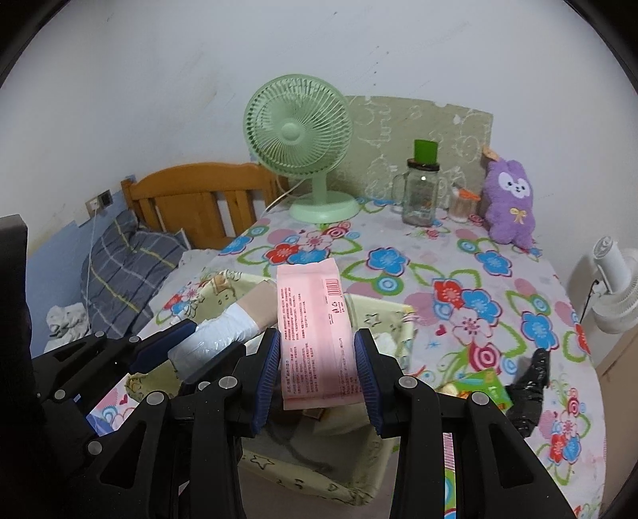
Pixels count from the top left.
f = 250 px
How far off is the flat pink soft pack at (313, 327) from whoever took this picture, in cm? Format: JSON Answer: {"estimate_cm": 12.5}
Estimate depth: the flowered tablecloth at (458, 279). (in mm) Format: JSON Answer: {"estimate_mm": 354}
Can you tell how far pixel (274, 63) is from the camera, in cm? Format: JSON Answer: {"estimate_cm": 48.2}
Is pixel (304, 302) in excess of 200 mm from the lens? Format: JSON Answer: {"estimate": false}
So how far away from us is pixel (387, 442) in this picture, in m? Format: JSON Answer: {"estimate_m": 0.109}
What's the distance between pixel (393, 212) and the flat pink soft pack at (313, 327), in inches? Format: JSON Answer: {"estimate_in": 20.1}
